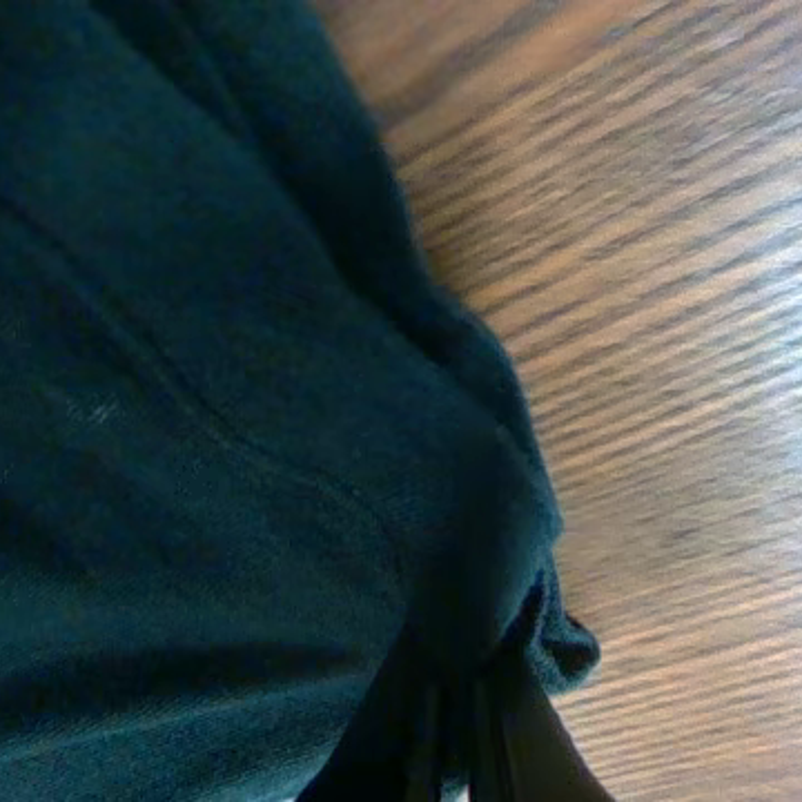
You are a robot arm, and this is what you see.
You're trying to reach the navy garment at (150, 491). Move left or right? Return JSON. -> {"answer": "left"}
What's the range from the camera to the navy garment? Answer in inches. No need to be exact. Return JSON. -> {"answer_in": 4}
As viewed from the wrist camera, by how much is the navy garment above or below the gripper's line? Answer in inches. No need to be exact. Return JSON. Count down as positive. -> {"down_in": -1}
